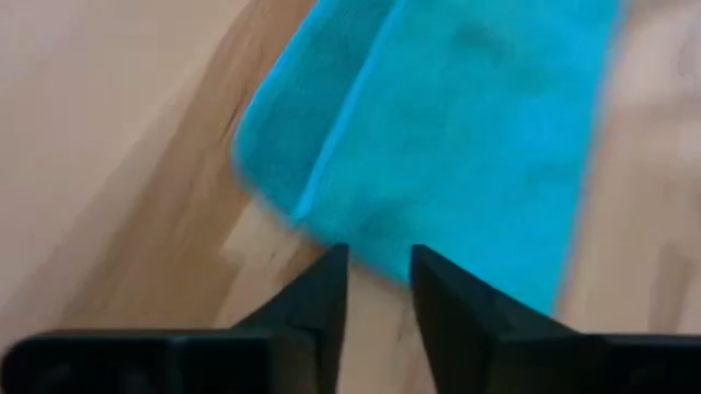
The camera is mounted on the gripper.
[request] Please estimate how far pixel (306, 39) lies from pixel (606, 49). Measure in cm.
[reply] 20.4 centimetres.
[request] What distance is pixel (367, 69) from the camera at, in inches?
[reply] 6.5 inches.
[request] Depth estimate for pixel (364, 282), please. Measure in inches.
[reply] 5.9 inches.
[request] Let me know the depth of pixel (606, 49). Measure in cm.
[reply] 23.1 centimetres.
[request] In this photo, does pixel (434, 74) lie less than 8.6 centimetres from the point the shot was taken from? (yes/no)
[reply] No.
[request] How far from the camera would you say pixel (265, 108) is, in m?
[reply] 0.145 metres.
